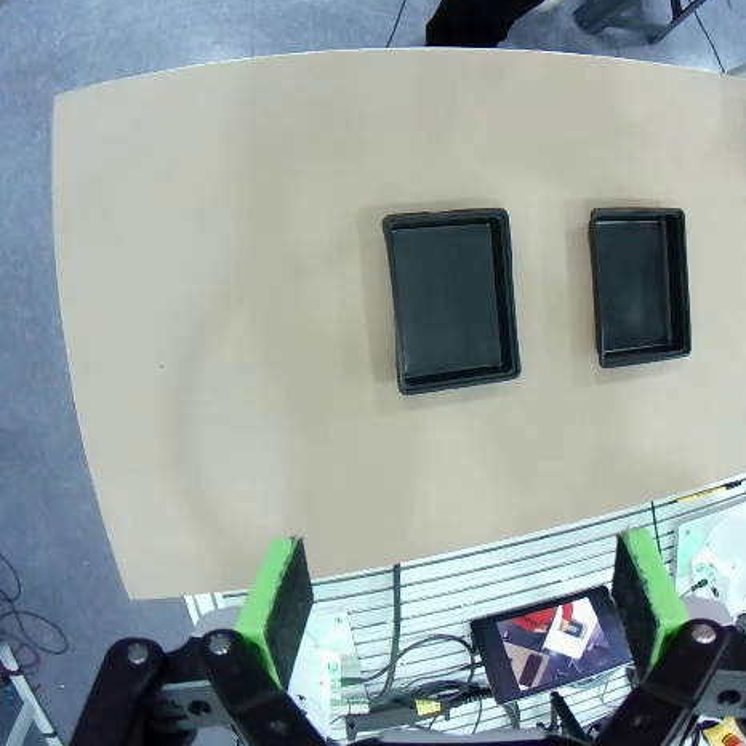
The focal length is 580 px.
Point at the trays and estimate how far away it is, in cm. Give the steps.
Location: (453, 298)
Endpoints: (444, 211), (461, 386)
Size in pixels = sqrt((461 - 444)**2 + (386 - 211)**2) = 176 px
Real size ~ 19.0 cm
Distance = focal length * real size / size in pixels = 580 * 19.0 / 176 = 62.6 cm
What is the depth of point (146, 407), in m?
0.56
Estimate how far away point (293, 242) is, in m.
0.58
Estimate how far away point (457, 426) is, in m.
0.67
